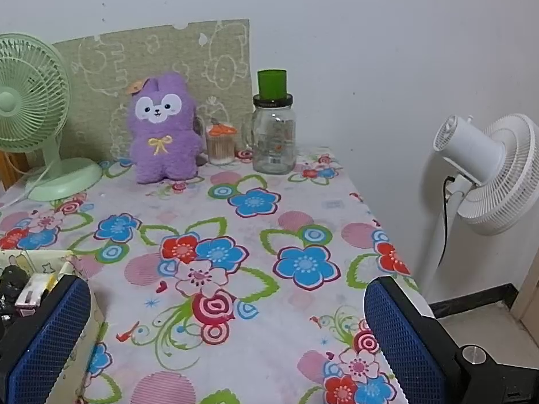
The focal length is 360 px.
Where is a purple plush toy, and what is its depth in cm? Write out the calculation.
Location: (165, 131)
Endpoints: (129, 131), (193, 125)
Size in pixels = sqrt((193 - 129)^2 + (131 - 125)^2) = 64 px
True size: about 12.5 cm
Depth = focal length * true size / size in pixels = 360 * 12.5 / 64 = 70.3 cm
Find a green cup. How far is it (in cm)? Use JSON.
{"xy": [272, 84], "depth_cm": 59.6}
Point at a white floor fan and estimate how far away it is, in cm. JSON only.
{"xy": [494, 173], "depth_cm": 59.5}
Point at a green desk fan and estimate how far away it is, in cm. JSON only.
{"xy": [17, 110], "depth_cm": 50.9}
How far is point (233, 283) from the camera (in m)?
0.40
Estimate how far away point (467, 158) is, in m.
0.61
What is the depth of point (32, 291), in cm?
26.3
